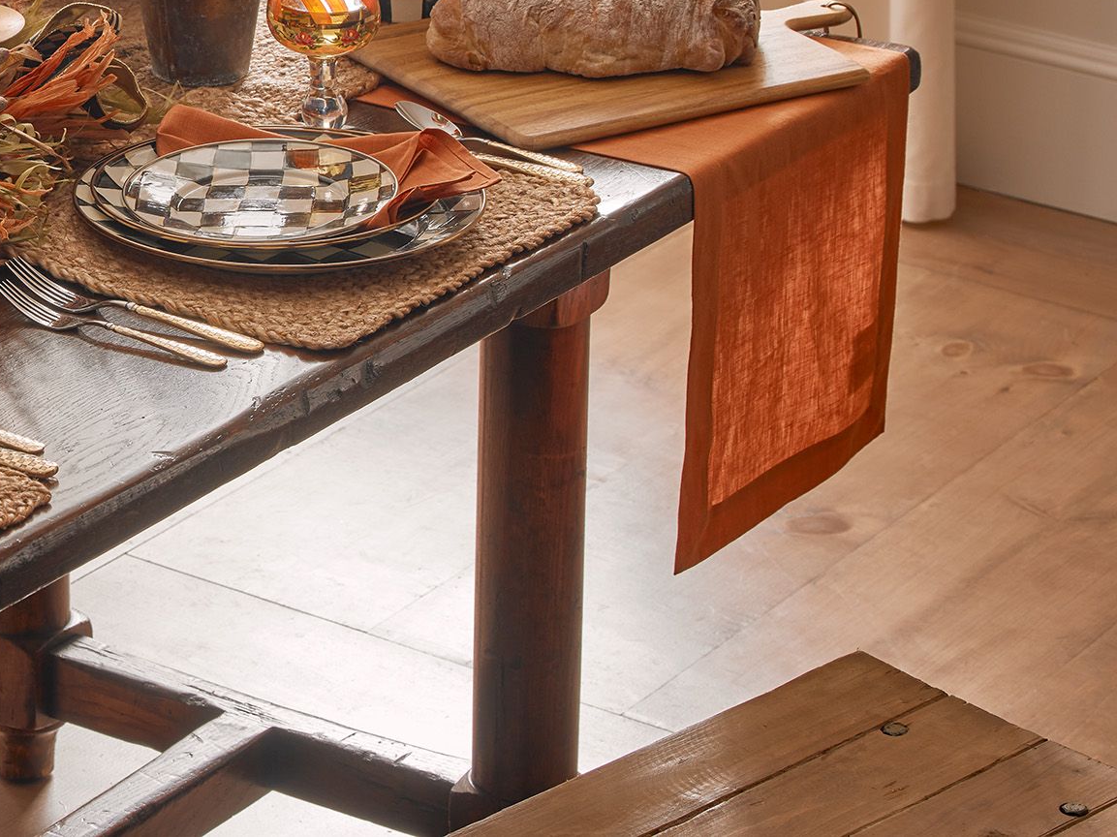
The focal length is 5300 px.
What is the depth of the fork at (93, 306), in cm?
388.9
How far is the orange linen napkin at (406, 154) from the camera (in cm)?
401.0
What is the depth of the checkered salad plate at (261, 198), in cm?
400.9
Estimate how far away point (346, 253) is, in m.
3.945
